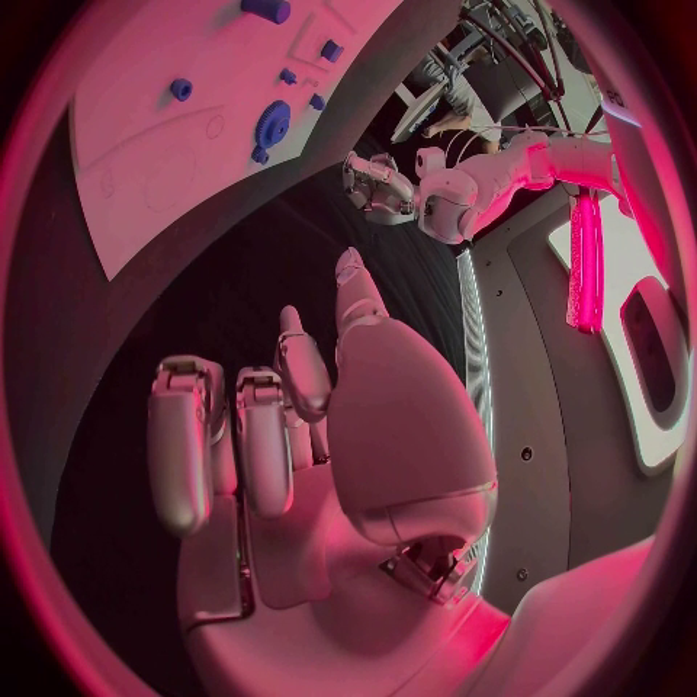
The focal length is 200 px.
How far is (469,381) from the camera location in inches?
60.96

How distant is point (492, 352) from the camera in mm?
1501

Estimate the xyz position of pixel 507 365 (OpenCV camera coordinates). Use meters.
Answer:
(1.407, 0.119, 1.318)

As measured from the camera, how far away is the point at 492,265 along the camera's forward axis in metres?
1.950

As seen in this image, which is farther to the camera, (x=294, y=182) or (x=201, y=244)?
(x=294, y=182)

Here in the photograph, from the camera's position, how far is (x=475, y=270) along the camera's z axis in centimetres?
220.0

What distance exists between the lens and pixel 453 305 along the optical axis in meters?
1.868

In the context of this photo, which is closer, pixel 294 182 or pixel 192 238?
pixel 192 238

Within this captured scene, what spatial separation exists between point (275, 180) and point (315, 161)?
0.184 m

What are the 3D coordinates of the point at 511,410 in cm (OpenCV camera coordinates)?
(128.9, 38.1, 113.2)

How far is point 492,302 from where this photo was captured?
1733 millimetres

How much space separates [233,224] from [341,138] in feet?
1.348

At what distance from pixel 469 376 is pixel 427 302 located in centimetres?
71.8

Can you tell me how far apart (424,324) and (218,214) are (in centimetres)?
131.8

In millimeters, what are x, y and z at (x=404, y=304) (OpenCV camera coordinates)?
(396, -225, 1207)

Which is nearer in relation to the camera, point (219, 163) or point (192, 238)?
point (219, 163)

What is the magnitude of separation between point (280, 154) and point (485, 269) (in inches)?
105.48

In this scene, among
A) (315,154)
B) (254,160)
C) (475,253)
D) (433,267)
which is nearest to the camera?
(254,160)

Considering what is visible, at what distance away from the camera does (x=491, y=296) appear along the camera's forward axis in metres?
1.788

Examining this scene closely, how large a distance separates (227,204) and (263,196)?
121 mm

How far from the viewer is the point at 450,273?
2152mm

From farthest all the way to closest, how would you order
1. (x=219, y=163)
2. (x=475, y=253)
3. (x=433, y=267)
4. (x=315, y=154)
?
(x=475, y=253) → (x=433, y=267) → (x=315, y=154) → (x=219, y=163)

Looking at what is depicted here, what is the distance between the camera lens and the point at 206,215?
0.231m
